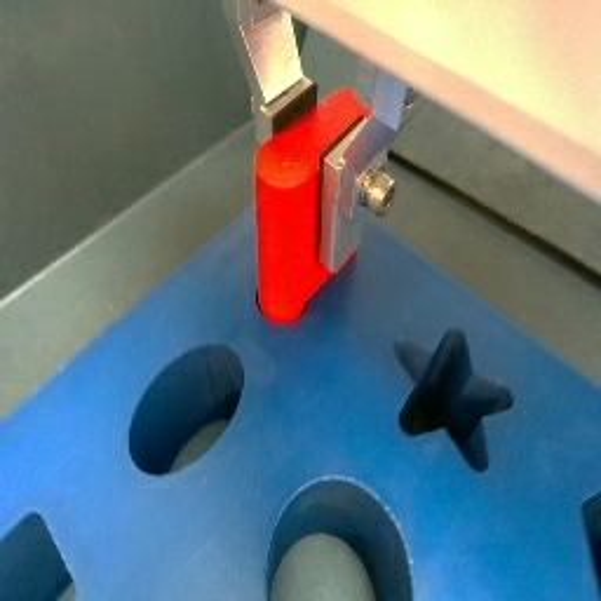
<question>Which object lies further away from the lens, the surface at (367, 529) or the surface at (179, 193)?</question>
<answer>the surface at (179, 193)</answer>
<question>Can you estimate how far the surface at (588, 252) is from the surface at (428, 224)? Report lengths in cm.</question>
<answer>~10.0 cm</answer>
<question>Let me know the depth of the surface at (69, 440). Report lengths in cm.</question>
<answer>~12.7 cm</answer>
